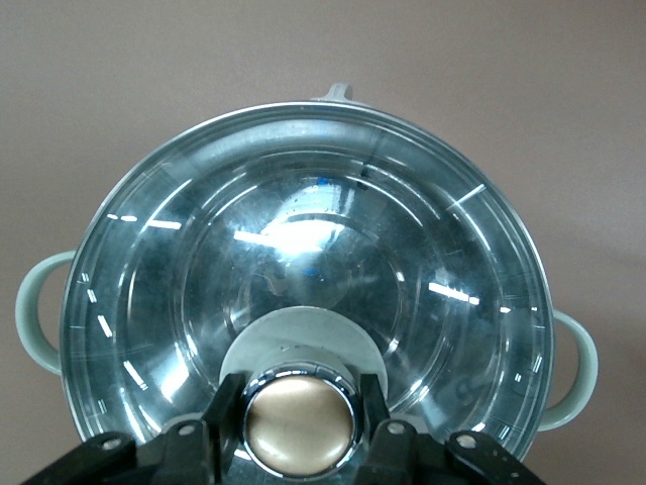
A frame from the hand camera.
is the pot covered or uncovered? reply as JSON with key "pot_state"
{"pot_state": "covered"}
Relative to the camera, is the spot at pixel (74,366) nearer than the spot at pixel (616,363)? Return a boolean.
True
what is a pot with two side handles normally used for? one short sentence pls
It's normally used for cooking food such as soups or stews.
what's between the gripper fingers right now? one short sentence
The round knob with a gold-coloured top is between the gripper fingers.
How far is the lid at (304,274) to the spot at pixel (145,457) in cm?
About 10.7 cm
